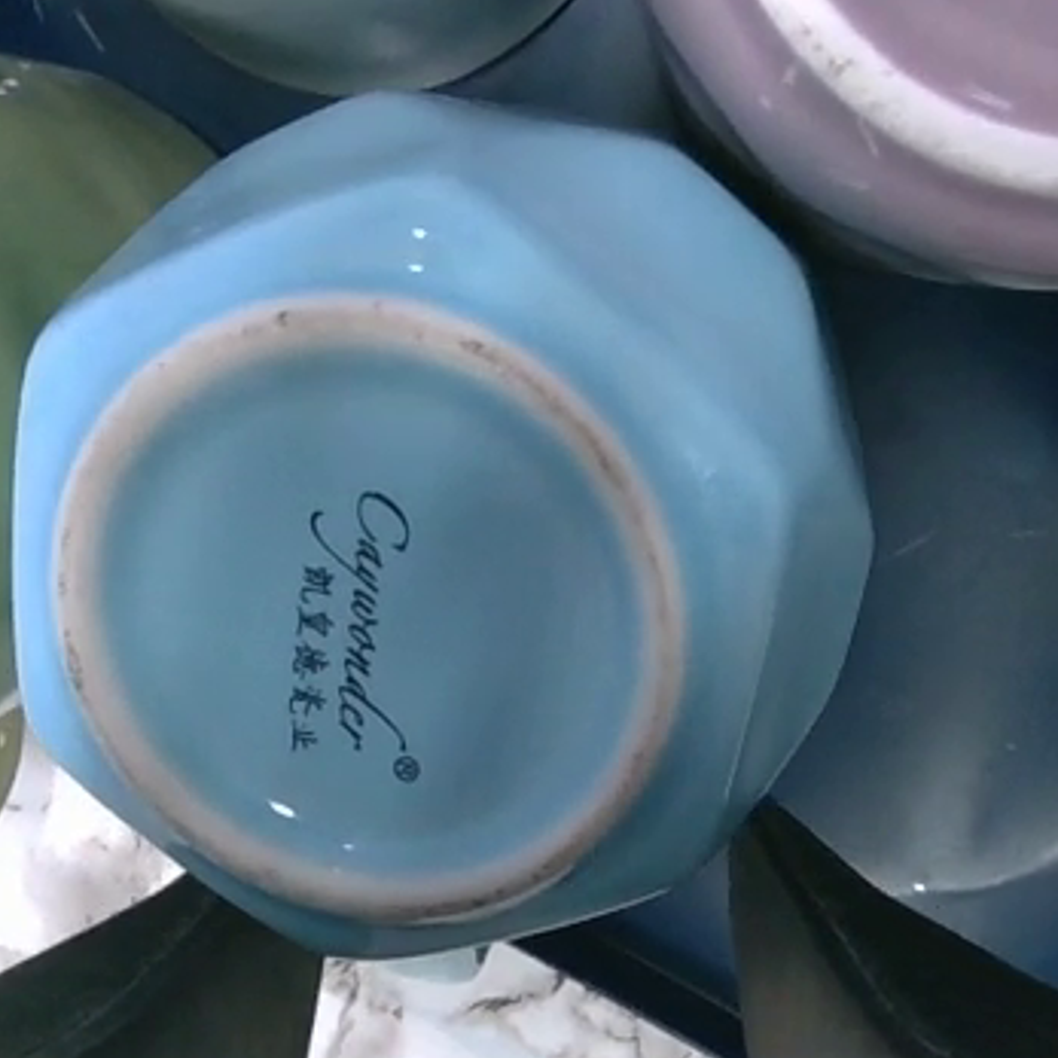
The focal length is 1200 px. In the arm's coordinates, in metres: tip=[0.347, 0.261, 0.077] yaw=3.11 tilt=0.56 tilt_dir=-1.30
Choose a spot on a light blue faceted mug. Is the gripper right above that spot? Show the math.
Light blue faceted mug: at (443, 510)
Going straight down, the gripper lands at: (605, 673)
Offset right in the picture ≈ 0.009 m, after correcting for the viewing angle (in raw pixels, the point is left of the landing spot)
Offset up in the picture ≈ 0.052 m
Picture right, in the arm's axes = (cos(yaw), sin(yaw)) = (cos(3.11), sin(3.11)) = (-1.000, 0.032)
Picture up, in the arm's axes = (-sin(yaw), cos(yaw)) = (-0.032, -1.000)
Move = offset right · picture right + offset up · picture up = 0.009 · (-1.000, 0.032) + 0.052 · (-0.032, -1.000) = (-0.011, -0.052) m
Target = tip + move = (0.347, 0.261) + (-0.011, -0.052) = (0.336, 0.209) m
Distance to move = √((-0.011)² + (-0.052)²) = 0.053 m
Lined up (within 0.02 m)? 0.053 ≥ 0.02, so no
